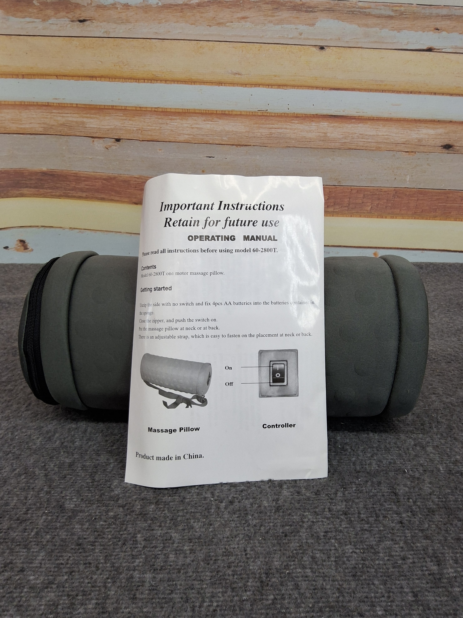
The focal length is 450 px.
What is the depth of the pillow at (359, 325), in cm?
38.0
